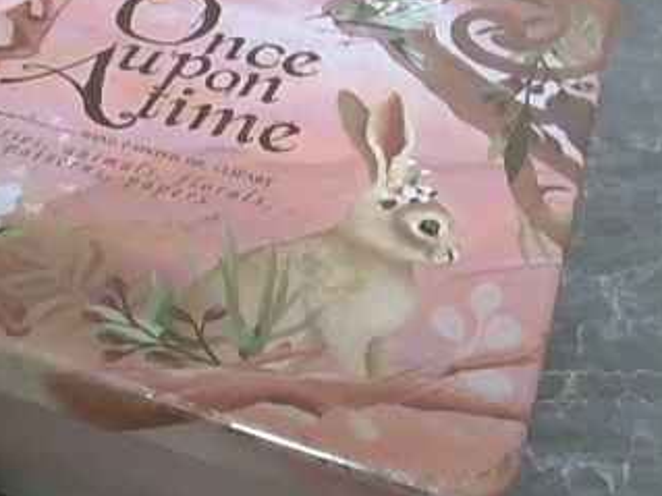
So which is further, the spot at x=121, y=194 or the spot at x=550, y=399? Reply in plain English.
Depth comparison of the spot at x=121, y=194 and the spot at x=550, y=399: the farther is the spot at x=550, y=399.
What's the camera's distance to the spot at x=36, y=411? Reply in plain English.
From the viewpoint of this photo, the spot at x=36, y=411 is 156 millimetres away.
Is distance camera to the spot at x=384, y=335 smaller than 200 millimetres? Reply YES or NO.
YES
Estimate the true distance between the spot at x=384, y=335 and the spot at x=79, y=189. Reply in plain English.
Going straight from the spot at x=384, y=335 to the spot at x=79, y=189 covers 72 millimetres.
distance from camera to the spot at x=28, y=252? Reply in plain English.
From the lens, the spot at x=28, y=252 is about 157 millimetres away.
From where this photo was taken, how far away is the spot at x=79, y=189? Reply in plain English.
The camera's distance to the spot at x=79, y=189 comes out to 170 millimetres.
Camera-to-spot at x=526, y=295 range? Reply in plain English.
The distance from the camera to the spot at x=526, y=295 is 161 millimetres.
